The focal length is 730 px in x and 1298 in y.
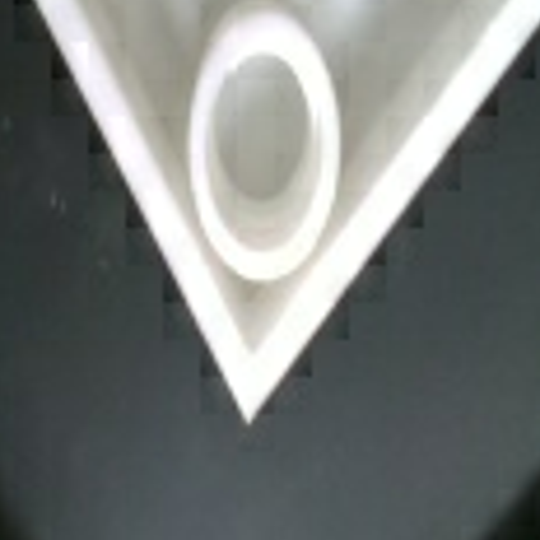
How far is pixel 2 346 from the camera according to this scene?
184 mm

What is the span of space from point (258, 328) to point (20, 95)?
0.219 feet

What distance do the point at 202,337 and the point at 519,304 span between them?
82 millimetres

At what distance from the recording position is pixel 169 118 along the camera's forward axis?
0.178m

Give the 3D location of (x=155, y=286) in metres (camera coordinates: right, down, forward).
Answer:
(-0.029, 0.002, 0.186)

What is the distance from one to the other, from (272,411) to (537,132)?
0.078 m

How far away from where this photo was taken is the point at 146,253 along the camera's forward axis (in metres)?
0.185

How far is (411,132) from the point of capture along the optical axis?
0.157 metres

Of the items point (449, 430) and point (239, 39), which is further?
point (449, 430)

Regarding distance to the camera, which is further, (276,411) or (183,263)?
(276,411)

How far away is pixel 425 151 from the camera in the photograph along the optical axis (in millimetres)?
156

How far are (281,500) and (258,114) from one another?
0.059 m

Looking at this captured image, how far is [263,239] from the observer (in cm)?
16.1

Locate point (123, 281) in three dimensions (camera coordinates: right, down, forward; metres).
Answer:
(-0.037, 0.002, 0.185)

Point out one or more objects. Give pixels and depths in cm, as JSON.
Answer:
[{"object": "round socket", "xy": [263, 137], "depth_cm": 18.1}]

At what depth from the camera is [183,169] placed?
17.8 centimetres

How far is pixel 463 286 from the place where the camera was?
19.2 centimetres
